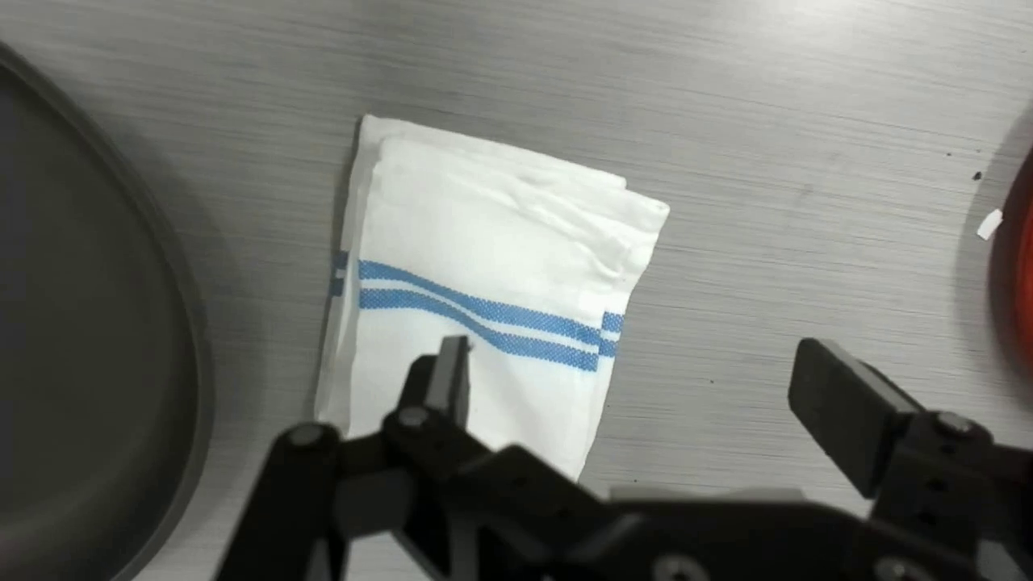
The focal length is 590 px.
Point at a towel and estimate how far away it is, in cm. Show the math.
Location: (500, 235)
Endpoints: (335, 270), (621, 329)
Size in pixels = sqrt((621 - 335)^2 + (329 - 270)^2) = 292 px
True size ≈ 14.7 cm
Depth = focal length * true size / size in pixels = 590 * 14.7 / 292 = 29.7 cm
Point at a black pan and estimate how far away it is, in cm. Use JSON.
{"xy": [106, 378], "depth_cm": 30.2}
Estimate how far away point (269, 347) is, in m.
0.306
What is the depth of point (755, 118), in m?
0.298
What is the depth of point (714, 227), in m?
0.315
